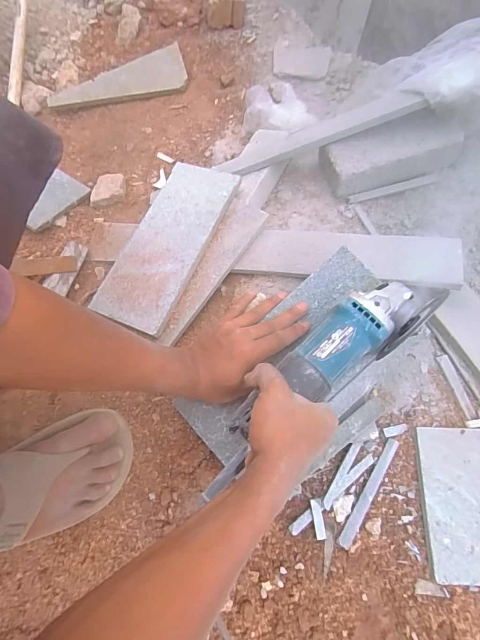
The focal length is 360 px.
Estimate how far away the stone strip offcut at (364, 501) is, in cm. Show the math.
Opposite edges: (396, 439), (341, 547)
Physical span ≈ 15.6 cm
Span in pixels = √((396 - 341)² + (547 - 439)²) = 121 px
Depth = focal length × physical span / span in pixels = 360 × 15.6 / 121 = 46.4 cm
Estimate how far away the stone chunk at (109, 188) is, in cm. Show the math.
Opposite edges: (91, 191), (125, 191)
Physical span ≈ 6.5 cm
Span in pixels = 125 - 91 = 34 px
Depth = focal length × physical span / span in pixels = 360 × 6.5 / 34 = 68.8 cm
